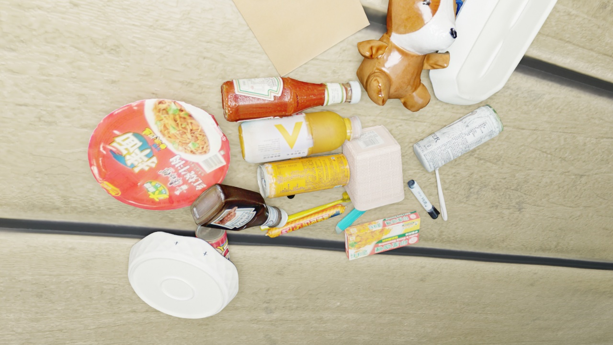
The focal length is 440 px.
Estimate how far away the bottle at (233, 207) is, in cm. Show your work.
Edges: (192, 203), (287, 216)
Actual size parallel to the image plane ≈ 15.9 cm
Size in the image = √((287 - 192)² + (216 - 203)²) = 96 px
Distance from the camera = focal length · actual size / size in the image = 440 · 15.9 / 96 = 72.9 cm
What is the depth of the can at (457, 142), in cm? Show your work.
Edges: (418, 160), (498, 115)
Actual size parallel to the image plane ≈ 16.0 cm
Size in the image = √((498 - 418)² + (160 - 115)²) = 92 px
Distance from the camera = focal length · actual size / size in the image = 440 · 16.0 / 92 = 76.5 cm
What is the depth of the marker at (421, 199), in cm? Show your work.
Edges: (409, 180), (437, 217)
Actual size parallel to the image plane ≈ 9.3 cm
Size in the image = √((437 - 409)² + (217 - 180)²) = 46 px
Distance from the camera = focal length · actual size / size in the image = 440 · 9.3 / 46 = 89.0 cm
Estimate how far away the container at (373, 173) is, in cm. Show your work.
Edges: (373, 126), (373, 208)
Actual size parallel to the image plane ≈ 14.0 cm
Size in the image = 208 - 126 = 82 px
Distance from the camera = focal length · actual size / size in the image = 440 · 14.0 / 82 = 75.1 cm
